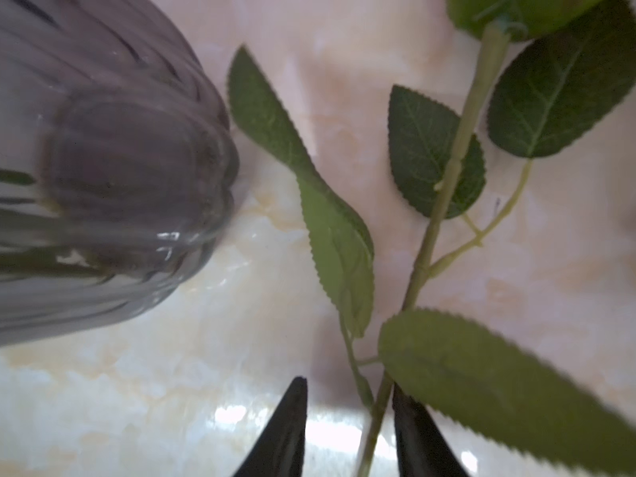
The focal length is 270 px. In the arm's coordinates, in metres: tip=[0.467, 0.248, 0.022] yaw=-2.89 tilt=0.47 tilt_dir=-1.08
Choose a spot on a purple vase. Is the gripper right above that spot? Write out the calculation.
Purple vase: at (92, 186)
Where the gripper would land: (347, 379)
Offset right in the picture ≈ -0.042 m
Offset up in the picture ≈ 0.060 m
Picture right, in the arm's axes = (cos(yaw), sin(yaw)) = (cos(-2.89), sin(-2.89)) = (-0.969, -0.249)
Picture up, in the arm's axes = (-sin(yaw), cos(yaw)) = (0.249, -0.969)
Move = offset right × picture right + offset up × picture up = -0.042 × (-0.969, -0.249) + 0.060 × (0.249, -0.969) = (0.056, -0.048) m
Target = tip + move = (0.467, 0.248) + (0.056, -0.048) = (0.523, 0.200) m
Distance to move = √(0.056² + (-0.048)²) = 0.074 m
Lined up (within 0.02 m)? 0.074 ≥ 0.02, so no
